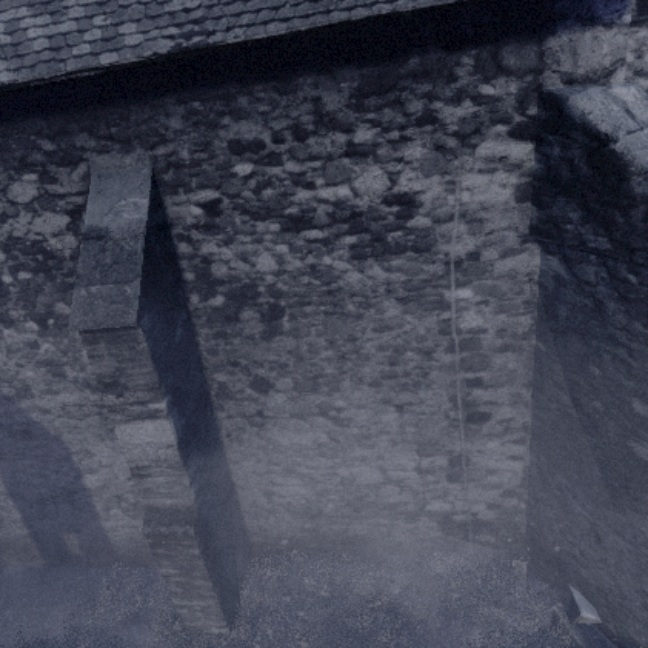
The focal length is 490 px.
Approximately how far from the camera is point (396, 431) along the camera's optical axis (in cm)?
608

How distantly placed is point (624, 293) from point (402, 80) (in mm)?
2612

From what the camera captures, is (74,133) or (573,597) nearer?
(74,133)

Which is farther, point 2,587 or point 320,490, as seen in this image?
point 2,587

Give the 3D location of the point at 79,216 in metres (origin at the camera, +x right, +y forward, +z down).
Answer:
(-2.64, 5.11, -1.16)

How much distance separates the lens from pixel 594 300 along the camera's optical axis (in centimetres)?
455

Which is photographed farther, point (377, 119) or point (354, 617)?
point (354, 617)

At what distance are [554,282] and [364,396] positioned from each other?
238cm

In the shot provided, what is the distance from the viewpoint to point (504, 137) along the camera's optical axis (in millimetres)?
4458

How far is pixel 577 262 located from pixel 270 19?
337 cm

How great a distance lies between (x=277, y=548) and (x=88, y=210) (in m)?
5.31

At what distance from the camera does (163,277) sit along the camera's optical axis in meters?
4.89

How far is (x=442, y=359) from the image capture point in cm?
556

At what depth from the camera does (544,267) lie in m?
4.94

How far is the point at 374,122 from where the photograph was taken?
4471mm

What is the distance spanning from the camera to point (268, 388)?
5945mm

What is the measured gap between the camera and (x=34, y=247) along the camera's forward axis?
532cm

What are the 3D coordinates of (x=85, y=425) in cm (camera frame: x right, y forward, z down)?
(-321, 648, 135)

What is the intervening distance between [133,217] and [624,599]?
21.2ft

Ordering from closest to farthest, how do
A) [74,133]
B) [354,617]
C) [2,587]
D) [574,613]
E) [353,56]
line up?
[353,56] → [74,133] → [574,613] → [354,617] → [2,587]

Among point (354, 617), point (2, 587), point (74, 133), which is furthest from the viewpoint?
point (2, 587)

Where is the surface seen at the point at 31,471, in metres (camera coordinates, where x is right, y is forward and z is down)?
(-4.25, 6.98, 2.13)

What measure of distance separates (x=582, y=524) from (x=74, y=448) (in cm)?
639
